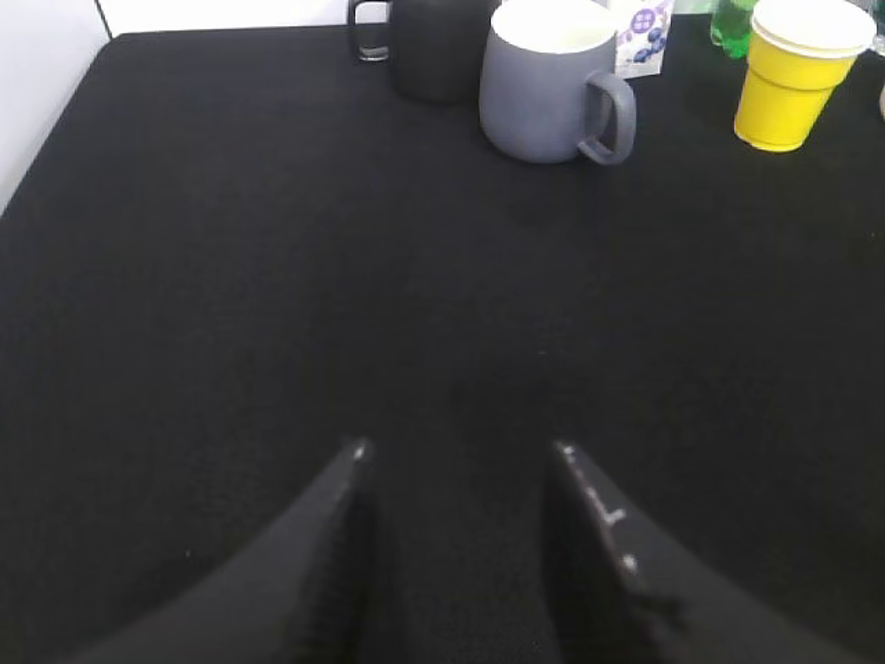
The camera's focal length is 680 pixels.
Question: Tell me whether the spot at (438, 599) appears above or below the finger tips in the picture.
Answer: In the picture, the spot at (438, 599) is below the finger tips.

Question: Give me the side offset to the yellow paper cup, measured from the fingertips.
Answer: About 21.6 cm to the right.

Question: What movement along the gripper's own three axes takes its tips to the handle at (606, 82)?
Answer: Approximately 9.3 cm to the right, 5.3 cm up and 32.9 cm forward.

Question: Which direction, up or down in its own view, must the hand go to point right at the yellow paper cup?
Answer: Up, toward the yellow paper cup.

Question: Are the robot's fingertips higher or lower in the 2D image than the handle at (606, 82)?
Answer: In the 2D image, the robot's fingertips appear lower than the handle at (606, 82).

